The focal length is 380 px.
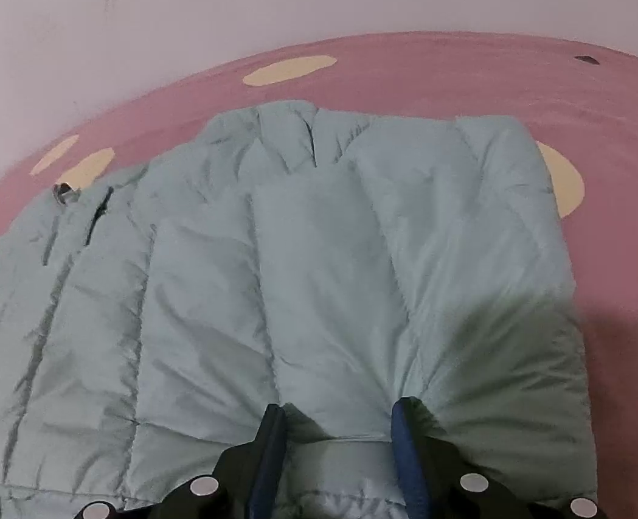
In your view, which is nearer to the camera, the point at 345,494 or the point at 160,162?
the point at 345,494

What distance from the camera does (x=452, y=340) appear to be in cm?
11.3

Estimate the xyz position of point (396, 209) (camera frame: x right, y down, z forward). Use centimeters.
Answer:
(3.3, -2.2, 16.1)

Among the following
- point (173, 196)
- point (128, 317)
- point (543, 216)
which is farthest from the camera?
point (173, 196)

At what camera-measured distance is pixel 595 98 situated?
0.261 m

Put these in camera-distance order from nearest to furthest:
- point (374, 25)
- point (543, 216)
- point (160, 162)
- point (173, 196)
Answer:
point (543, 216)
point (173, 196)
point (160, 162)
point (374, 25)

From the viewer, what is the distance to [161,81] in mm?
563

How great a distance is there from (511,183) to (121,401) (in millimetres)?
185

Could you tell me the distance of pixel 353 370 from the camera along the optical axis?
0.117 meters

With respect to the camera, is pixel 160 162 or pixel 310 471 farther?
pixel 160 162

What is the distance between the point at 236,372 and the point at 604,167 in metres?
0.239

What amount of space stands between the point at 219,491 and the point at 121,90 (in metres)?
0.710

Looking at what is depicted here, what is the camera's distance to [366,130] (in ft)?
0.693

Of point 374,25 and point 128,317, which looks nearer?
point 128,317

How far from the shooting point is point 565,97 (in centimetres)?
26.2

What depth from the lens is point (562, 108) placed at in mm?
245

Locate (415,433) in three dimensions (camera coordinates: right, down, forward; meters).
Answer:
(0.026, 0.045, 0.089)

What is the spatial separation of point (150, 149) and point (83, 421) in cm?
28.1

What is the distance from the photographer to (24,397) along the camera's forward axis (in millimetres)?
133

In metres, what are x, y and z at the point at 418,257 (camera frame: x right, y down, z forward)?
(0.038, -0.001, 0.140)

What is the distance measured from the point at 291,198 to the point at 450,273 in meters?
0.088

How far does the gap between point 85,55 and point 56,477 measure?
0.704 m

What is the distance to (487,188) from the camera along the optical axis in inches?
5.91
